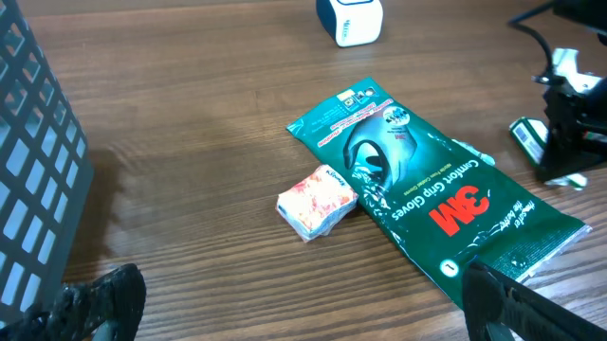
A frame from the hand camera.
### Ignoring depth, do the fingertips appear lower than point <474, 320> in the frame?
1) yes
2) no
2)

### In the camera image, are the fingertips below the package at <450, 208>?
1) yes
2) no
1)

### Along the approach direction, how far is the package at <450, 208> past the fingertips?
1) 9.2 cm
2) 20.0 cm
2)

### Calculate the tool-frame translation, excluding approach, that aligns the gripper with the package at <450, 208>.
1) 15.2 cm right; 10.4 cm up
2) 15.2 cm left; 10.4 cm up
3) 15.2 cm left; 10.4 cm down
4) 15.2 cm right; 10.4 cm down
4)

